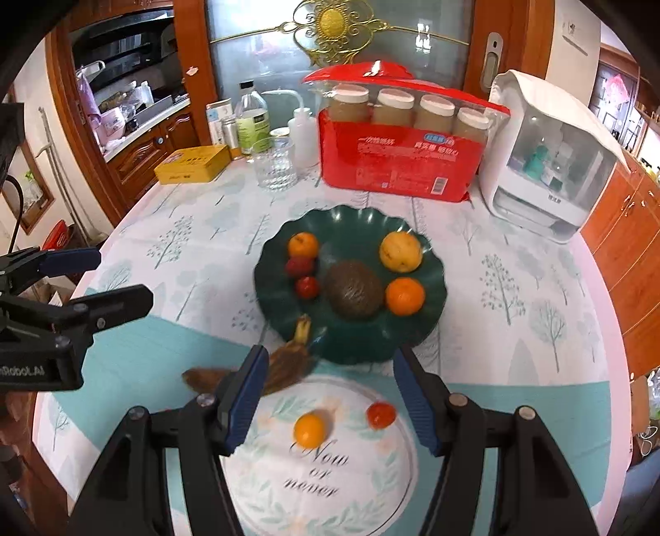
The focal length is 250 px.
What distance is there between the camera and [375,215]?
1.211 feet

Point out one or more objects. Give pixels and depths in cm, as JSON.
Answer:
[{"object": "avocado", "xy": [353, 289], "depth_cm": 25.3}, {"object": "brown banana", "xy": [285, 364], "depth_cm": 22.5}, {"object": "dark green plate", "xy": [351, 218], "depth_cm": 37.3}, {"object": "white printed circle", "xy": [322, 466], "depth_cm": 20.2}]

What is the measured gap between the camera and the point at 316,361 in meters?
0.268

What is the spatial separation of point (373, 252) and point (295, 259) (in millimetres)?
110

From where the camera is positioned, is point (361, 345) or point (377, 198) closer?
point (361, 345)

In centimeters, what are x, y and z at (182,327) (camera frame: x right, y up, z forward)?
(-19.6, -5.8, 28.7)

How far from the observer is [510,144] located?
0.296 metres

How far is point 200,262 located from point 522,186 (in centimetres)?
55.6

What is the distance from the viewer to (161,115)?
1.023 m

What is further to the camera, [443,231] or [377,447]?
[443,231]

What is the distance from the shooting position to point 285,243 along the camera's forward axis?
13.55 inches

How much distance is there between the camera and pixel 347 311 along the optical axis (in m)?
0.256

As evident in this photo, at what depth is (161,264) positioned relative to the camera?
348mm

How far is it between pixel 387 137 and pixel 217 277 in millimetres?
328

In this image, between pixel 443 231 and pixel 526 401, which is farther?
pixel 443 231

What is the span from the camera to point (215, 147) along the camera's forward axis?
1.636 feet

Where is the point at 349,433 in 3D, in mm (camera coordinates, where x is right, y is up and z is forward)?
(18, -152, 222)

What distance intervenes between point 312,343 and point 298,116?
0.425 m
